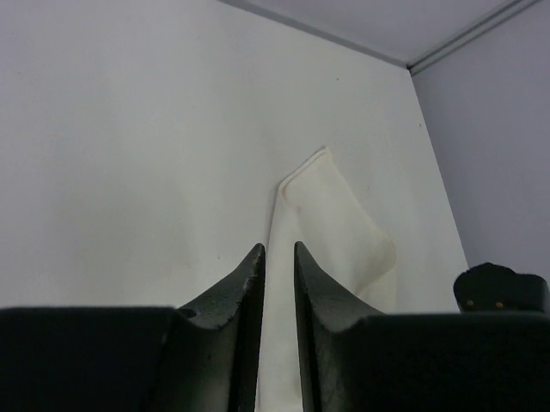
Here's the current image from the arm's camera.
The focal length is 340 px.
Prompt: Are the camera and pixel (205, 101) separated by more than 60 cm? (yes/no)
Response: no

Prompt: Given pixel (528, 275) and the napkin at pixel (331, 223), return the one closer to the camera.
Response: pixel (528, 275)

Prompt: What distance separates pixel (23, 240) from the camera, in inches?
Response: approx. 10.3 in

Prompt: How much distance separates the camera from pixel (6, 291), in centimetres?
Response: approx. 24.6 cm

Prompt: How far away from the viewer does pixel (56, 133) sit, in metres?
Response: approx. 0.294 m

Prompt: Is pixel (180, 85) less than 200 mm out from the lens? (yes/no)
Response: no

